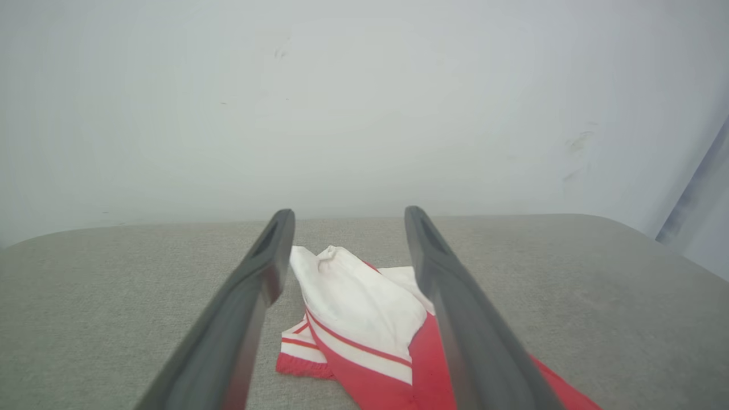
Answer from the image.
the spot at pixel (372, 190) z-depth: 655 millimetres.
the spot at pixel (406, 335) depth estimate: 231 millimetres.
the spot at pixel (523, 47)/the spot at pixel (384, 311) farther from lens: The spot at pixel (523, 47).
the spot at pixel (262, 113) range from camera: 542 millimetres.
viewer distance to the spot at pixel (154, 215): 590 millimetres.
